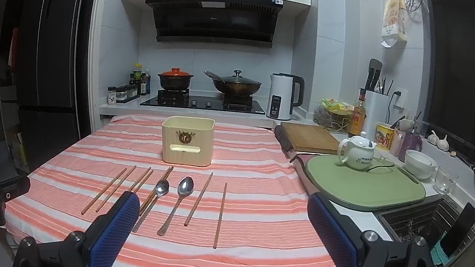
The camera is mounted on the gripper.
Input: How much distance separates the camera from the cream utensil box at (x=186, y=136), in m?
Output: 0.610
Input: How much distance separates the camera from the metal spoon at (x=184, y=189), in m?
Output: 0.494
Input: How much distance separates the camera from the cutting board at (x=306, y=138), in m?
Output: 0.740
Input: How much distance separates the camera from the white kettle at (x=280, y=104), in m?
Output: 1.026
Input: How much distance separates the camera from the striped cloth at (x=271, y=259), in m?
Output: 0.309
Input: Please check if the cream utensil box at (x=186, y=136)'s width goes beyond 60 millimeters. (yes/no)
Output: yes
